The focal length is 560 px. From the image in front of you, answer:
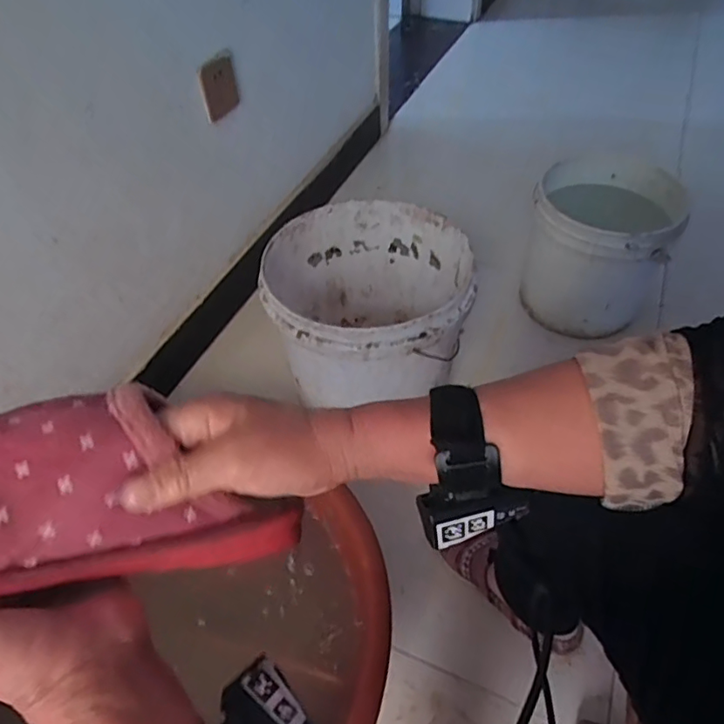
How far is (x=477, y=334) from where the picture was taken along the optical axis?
102.2 cm

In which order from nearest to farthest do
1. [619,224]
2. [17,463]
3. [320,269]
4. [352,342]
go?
[17,463], [352,342], [320,269], [619,224]

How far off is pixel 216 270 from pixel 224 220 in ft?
0.304

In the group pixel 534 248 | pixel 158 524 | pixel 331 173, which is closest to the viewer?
pixel 158 524

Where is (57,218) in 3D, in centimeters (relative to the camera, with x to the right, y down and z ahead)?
(-37.7, -17.8, 69.4)

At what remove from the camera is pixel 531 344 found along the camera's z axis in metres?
1.057

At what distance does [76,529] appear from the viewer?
10.84 inches

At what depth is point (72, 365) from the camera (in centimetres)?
78.8

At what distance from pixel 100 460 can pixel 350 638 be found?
45.7cm

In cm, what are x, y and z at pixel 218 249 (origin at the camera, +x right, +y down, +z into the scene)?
(-26.0, -20.4, 101.4)

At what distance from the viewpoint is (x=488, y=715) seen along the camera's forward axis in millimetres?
664

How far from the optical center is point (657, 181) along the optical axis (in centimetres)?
102.5

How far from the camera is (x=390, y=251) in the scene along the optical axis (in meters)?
0.886

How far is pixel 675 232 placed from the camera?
3.011 feet

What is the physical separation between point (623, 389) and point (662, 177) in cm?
88.6

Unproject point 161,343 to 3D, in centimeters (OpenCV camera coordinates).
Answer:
(-33.2, -3.1, 93.0)

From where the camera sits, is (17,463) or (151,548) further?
(151,548)

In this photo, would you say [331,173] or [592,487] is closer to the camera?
[592,487]

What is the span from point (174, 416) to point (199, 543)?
0.075 metres

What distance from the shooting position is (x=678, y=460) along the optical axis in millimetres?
303

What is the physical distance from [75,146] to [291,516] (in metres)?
0.597

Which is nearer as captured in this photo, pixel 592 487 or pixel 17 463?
pixel 17 463
